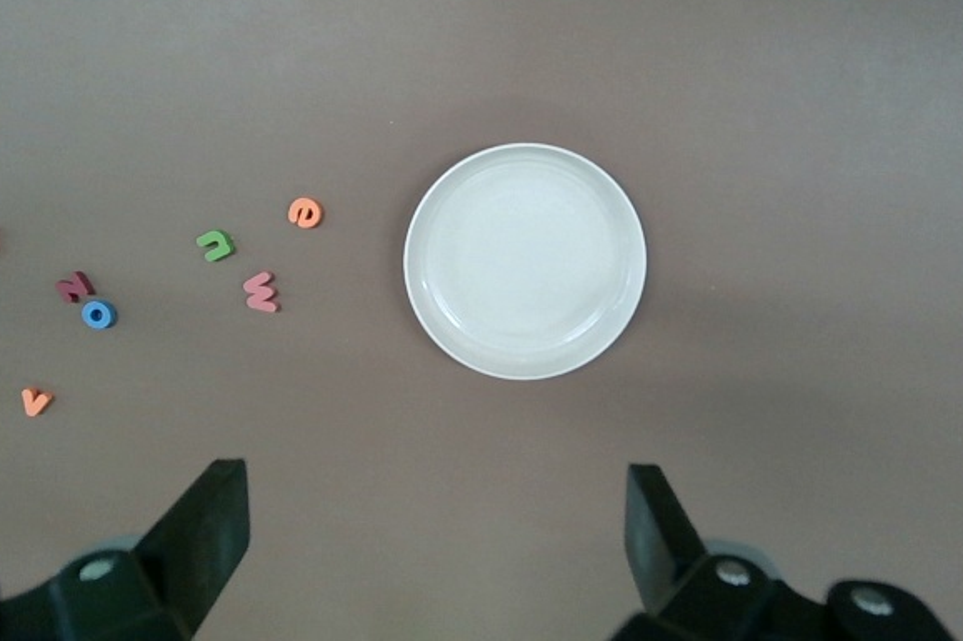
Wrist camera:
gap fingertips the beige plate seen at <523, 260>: 38.9cm.
